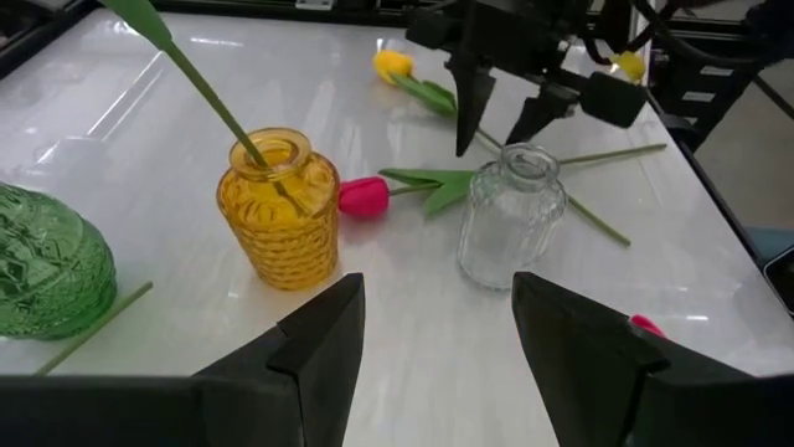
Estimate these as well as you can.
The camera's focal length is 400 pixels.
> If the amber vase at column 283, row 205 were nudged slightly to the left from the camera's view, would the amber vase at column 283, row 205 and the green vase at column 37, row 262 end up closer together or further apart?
closer together
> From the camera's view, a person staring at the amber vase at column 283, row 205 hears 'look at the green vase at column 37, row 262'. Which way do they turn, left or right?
left
